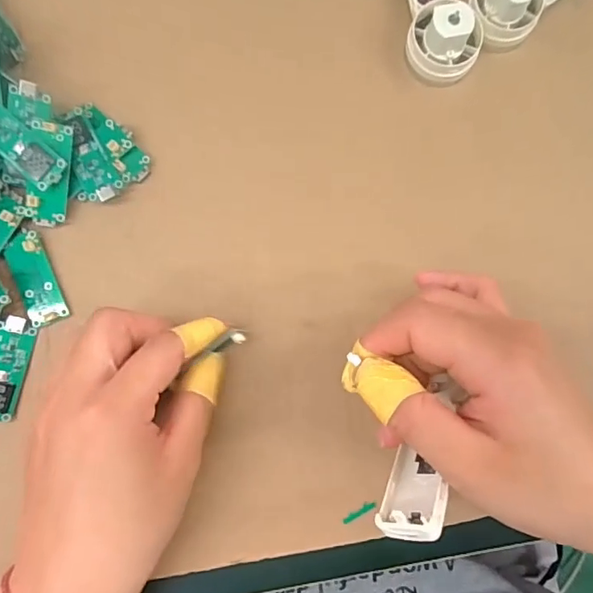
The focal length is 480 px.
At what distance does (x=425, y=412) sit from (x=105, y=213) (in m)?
0.196

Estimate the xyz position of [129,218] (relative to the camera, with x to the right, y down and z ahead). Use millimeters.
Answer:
(-88, -42, 267)

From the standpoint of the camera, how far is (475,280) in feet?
0.729

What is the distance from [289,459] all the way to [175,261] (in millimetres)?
120

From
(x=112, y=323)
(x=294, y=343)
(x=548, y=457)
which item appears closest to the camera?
(x=548, y=457)

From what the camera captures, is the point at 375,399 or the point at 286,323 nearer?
the point at 375,399

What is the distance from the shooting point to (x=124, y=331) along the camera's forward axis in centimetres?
21.8

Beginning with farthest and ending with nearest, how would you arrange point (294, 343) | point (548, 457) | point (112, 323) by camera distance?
1. point (294, 343)
2. point (112, 323)
3. point (548, 457)

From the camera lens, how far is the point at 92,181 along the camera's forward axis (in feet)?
0.863

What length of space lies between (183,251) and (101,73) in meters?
0.109

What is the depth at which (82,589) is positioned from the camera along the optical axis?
0.186 meters

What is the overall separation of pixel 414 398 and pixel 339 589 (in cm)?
17.6

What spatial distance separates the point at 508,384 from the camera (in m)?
0.159

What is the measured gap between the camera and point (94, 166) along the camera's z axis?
263 millimetres

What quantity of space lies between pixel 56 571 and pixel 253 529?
0.091 m

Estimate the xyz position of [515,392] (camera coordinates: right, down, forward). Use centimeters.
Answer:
(7.4, 3.2, 15.9)

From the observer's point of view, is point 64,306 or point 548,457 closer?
point 548,457

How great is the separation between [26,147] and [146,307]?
97mm

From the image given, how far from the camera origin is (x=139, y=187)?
0.268m

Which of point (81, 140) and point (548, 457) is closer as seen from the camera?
point (548, 457)

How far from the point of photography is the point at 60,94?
27.3 centimetres

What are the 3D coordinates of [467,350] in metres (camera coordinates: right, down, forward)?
(0.059, 0.019, 0.163)

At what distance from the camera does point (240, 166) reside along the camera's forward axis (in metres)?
0.274
